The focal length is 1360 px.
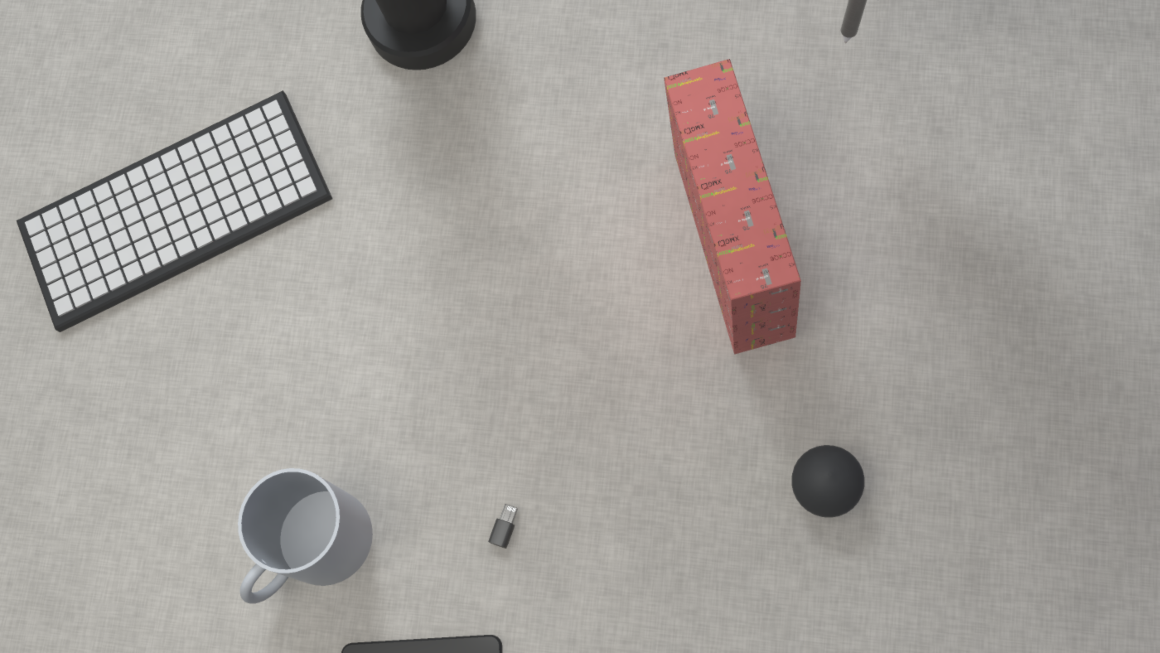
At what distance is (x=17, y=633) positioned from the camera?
1.268m

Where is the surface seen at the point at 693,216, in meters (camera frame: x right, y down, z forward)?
(0.108, -0.104, 1.289)

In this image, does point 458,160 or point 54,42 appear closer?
point 458,160

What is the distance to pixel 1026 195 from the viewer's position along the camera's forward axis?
1.267m

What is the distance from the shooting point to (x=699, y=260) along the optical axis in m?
1.289

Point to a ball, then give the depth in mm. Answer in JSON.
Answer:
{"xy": [828, 481], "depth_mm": 1153}

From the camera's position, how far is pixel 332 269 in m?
1.333

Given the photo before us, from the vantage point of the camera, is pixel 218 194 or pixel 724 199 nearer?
pixel 724 199

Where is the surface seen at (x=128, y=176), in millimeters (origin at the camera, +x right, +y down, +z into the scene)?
(-457, -151, 1375)

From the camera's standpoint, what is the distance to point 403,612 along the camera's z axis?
4.031ft

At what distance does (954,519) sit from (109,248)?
84.9 centimetres

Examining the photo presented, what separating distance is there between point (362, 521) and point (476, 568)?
111 millimetres

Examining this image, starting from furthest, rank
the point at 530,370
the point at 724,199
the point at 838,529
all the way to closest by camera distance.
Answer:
the point at 530,370, the point at 838,529, the point at 724,199

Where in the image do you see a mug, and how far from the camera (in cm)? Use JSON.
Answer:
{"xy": [301, 531], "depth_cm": 125.8}

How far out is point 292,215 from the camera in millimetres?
1347

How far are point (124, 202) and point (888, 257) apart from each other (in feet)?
2.472

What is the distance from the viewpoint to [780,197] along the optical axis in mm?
1297

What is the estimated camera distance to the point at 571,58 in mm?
1367

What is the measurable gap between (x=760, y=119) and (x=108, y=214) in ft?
2.148
